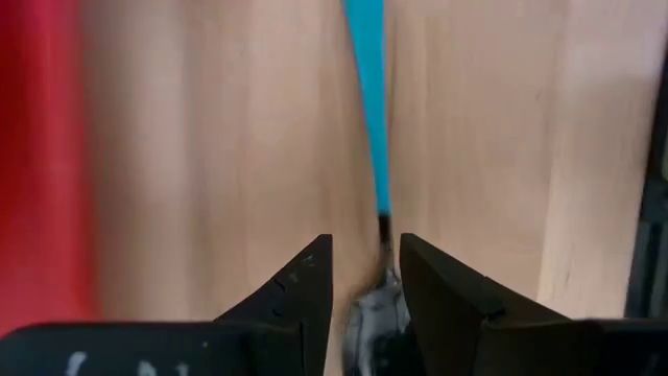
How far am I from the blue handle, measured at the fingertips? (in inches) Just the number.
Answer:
2.5
